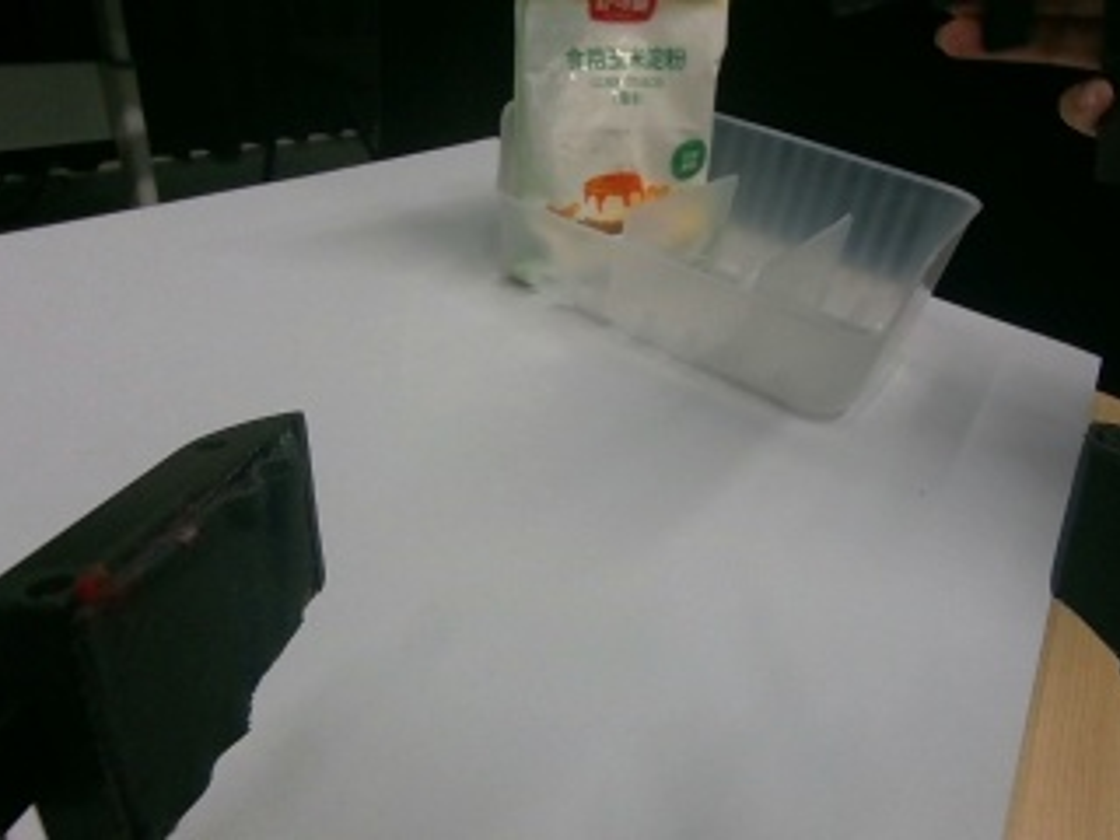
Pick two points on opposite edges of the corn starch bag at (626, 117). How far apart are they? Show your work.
Real span ≈ 11.0 cm
Endpoints: (516, 117), (712, 117)
Span in the image = 712 - 516 = 196 px
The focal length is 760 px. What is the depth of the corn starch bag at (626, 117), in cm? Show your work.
Depth = focal length · real span / span in the image = 760 · 11.0 / 196 = 42.7 cm
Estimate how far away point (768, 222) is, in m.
0.47
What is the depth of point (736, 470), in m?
0.32
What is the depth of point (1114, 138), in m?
0.30
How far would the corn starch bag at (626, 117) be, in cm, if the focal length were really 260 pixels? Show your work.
Depth = focal length · real span / span in the image = 260 · 11.0 / 196 = 14.6 cm
